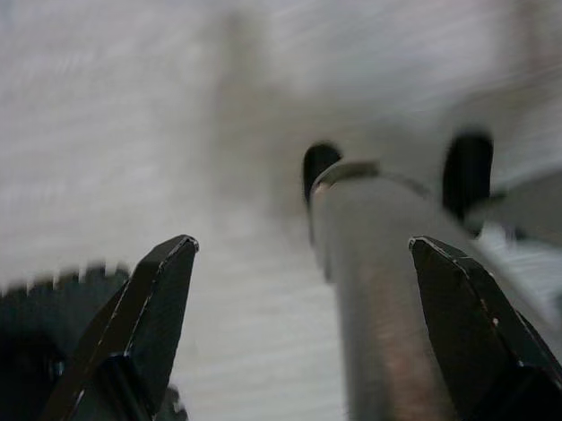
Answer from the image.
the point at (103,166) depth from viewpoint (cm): 63
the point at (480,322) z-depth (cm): 7
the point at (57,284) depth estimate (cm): 70
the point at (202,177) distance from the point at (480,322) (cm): 59
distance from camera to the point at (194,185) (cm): 63
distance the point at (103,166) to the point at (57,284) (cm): 26
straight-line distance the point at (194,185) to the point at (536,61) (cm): 58
